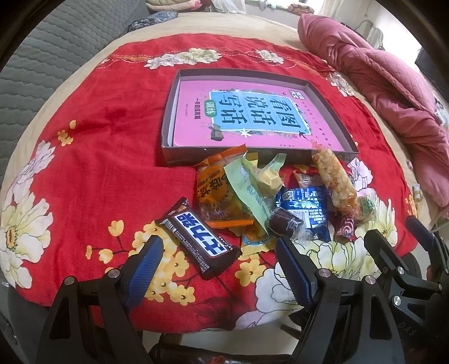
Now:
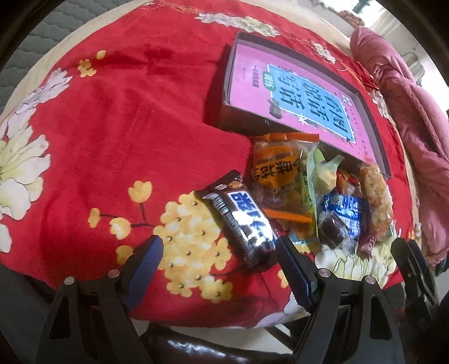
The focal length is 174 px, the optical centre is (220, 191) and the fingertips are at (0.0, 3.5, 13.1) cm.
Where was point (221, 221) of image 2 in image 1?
[176, 239]
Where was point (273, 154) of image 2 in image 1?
[207, 175]
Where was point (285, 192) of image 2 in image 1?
[223, 204]
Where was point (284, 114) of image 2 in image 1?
[226, 135]
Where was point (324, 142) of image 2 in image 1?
[264, 147]
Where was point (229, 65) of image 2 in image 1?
[167, 109]
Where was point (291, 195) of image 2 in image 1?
[229, 206]
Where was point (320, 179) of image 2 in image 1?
[260, 182]
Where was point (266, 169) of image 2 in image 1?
[203, 190]
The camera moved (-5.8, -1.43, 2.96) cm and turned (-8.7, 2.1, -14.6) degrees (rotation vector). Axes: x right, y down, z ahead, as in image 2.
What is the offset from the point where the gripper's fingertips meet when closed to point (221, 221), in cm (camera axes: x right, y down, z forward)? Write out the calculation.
Match in image 1: (176, 239)
Lens distortion: small
Without the rotation = (176, 239) rotated by (8.7, -2.1, 14.6) degrees = (163, 199)
Parallax in x = 163 - 221 = -58 px
Pixels from centre = 163 - 220 = -57 px
Depth = (focal length * move right - pixels from centre * move ahead) / parallax = (174 * (-5.8) - (-57) * 2.96) / (-58) = (-1009.2 - (-168.72)) / (-58) = -840.48 / (-58) = 14.5 cm
Right of the camera = (x - centre x) * depth / focal length = (221 - 220) * 14.5 / 174 = 0.1 cm
Down from the camera = (y - centre y) * depth / focal length = (221 - 191) * 14.5 / 174 = 2.5 cm
Offset = (right, down, depth) - fingertips = (0.1, 2.5, 14.5) - (0.0, 3.5, 13.1) = (0.1, -1.0, 1.4) cm
If I closed now, would that point be between the fingertips? no
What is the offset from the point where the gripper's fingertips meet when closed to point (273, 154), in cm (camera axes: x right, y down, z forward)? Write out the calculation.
Match in image 1: (207, 175)
Lens distortion: small
Without the rotation = (207, 175) rotated by (8.7, -2.1, 14.6) degrees = (208, 144)
Parallax in x = 208 - 273 = -65 px
Pixels from centre = 208 - 220 = -12 px
Depth = (focal length * move right - pixels from centre * move ahead) / parallax = (174 * (-5.8) - (-12) * 2.96) / (-65) = (-1009.2 - (-35.52)) / (-65) = -973.68 / (-65) = 15.0 cm
Right of the camera ≈ 4.8 cm
Down from the camera ≈ -3.4 cm
Offset = (right, down, depth) - fingertips = (4.8, -3.4, 15.0) - (0.0, 3.5, 13.1) = (4.8, -6.9, 1.9) cm
If I closed now, would that point be between the fingertips? no
